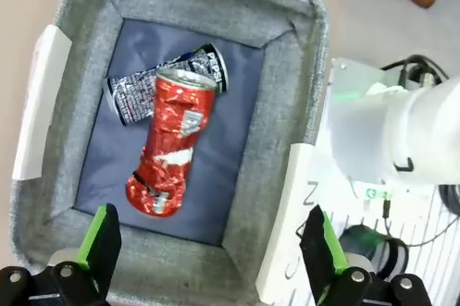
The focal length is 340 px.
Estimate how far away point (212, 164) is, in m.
0.341
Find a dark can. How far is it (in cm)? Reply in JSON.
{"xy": [129, 93], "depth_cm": 31.1}
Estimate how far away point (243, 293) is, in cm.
27.8
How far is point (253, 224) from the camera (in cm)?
31.9
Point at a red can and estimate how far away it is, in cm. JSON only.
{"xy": [184, 93], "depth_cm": 26.5}
